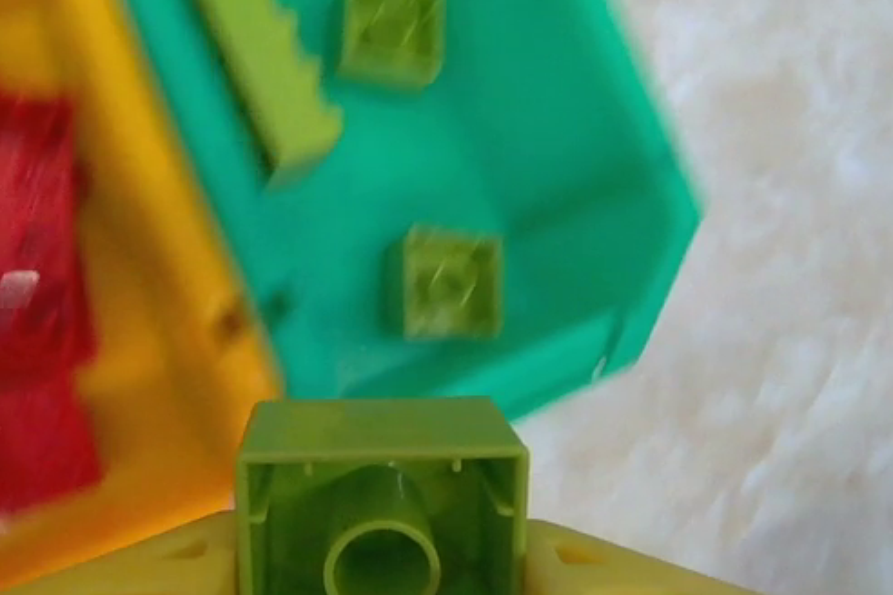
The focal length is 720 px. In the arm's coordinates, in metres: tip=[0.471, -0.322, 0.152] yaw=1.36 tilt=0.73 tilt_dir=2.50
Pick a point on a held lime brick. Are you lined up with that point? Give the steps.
Held lime brick: at (380, 548)
Going straight down, the gripper lands at: (382, 553)
Gap right in the image ≈ -0.002 m
Gap up in the image ≈ 0.001 m
Image right, in the arm's axes = (cos(yaw), sin(yaw)) = (cos(1.36), sin(1.36)) = (0.209, 0.978)
Image up, in the arm's axes = (-sin(yaw), cos(yaw)) = (-0.978, 0.209)
Move = gap right · image right + gap up · image up = -0.002 · (0.209, 0.978) + 0.001 · (-0.978, 0.209) = (-0.001, -0.002) m
Target = tip + move = (0.471, -0.322) + (-0.001, -0.002) = (0.470, -0.324) m
Length of the move = √((-0.001)² + (-0.002)²) = 0.002 m
Lined up (within 0.02 m)? 0.002 < 0.02, so yes
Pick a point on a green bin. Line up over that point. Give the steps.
Green bin: at (570, 178)
Going straight down, the gripper lands at: (382, 553)
Gap right in the image ≈ 0.089 m
Gap up in the image ≈ 0.091 m
Image right, in the arm's axes = (cos(yaw), sin(yaw)) = (cos(1.36), sin(1.36)) = (0.209, 0.978)
Image up, in the arm's axes = (-sin(yaw), cos(yaw)) = (-0.978, 0.209)
Move = gap right · image right + gap up · image up = 0.089 · (0.209, 0.978) + 0.091 · (-0.978, 0.209) = (-0.070, 0.106) m
Target = tip + move = (0.471, -0.322) + (-0.070, 0.106) = (0.401, -0.216) m
Length of the move = √((-0.070)² + 0.106²) = 0.127 m
Lined up before the move (within 0.02 m)? 0.127 ≥ 0.02, so no
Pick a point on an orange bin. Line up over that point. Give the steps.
Orange bin: at (155, 214)
Going straight down, the gripper lands at: (382, 553)
Gap right in the image ≈ -0.030 m
Gap up in the image ≈ 0.058 m
Image right, in the arm's axes = (cos(yaw), sin(yaw)) = (cos(1.36), sin(1.36)) = (0.209, 0.978)
Image up, in the arm's axes = (-sin(yaw), cos(yaw)) = (-0.978, 0.209)
Move = gap right · image right + gap up · image up = -0.030 · (0.209, 0.978) + 0.058 · (-0.978, 0.209) = (-0.063, -0.017) m
Target = tip + move = (0.471, -0.322) + (-0.063, -0.017) = (0.408, -0.339) m
Length of the move = √((-0.063)² + (-0.017)²) = 0.065 m
Lined up before the move (within 0.02 m)? 0.065 ≥ 0.02, so no
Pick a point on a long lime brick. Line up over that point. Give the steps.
Long lime brick: at (265, 53)
Going straight down, the gripper lands at: (382, 553)
Gap right in the image ≈ -0.002 m
Gap up in the image ≈ 0.120 m
Image right, in the arm's axes = (cos(yaw), sin(yaw)) = (cos(1.36), sin(1.36)) = (0.209, 0.978)
Image up, in the arm's axes = (-sin(yaw), cos(yaw)) = (-0.978, 0.209)
Move = gap right · image right + gap up · image up = -0.002 · (0.209, 0.978) + 0.120 · (-0.978, 0.209) = (-0.118, 0.023) m
Target = tip + move = (0.471, -0.322) + (-0.118, 0.023) = (0.353, -0.299) m
Length of the move = √((-0.118)² + 0.023²) = 0.120 m
Lined up before the move (within 0.02 m)? 0.120 ≥ 0.02, so no
